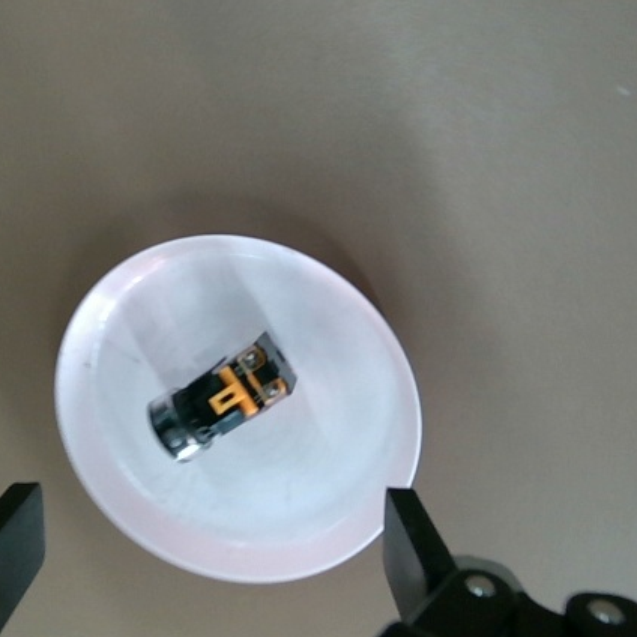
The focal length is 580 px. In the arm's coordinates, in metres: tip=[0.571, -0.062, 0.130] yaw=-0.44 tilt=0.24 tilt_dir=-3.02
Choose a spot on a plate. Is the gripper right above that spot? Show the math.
Plate: pixel (278, 504)
Going straight down, the gripper lands at: (276, 370)
Error right in the picture ~ -0.004 m
Error up in the picture ~ -0.087 m
Picture right, in the arm's axes = (cos(yaw), sin(yaw)) = (cos(-0.44), sin(-0.44)) = (0.905, -0.426)
Picture up, in the arm's axes = (-sin(yaw), cos(yaw)) = (0.426, 0.905)
Move = error right * picture right + error up * picture up = -0.004 * (0.905, -0.426) + (-0.087) * (0.426, 0.905) = (-0.041, -0.077) m
Goal = tip + move = (0.571, -0.062) + (-0.041, -0.077) = (0.530, -0.139) m
Length of the move = sqrt((-0.041)**2 + (-0.077)**2) = 0.087 m
Lined up (within 0.02 m)? 0.087 >= 0.02, so no
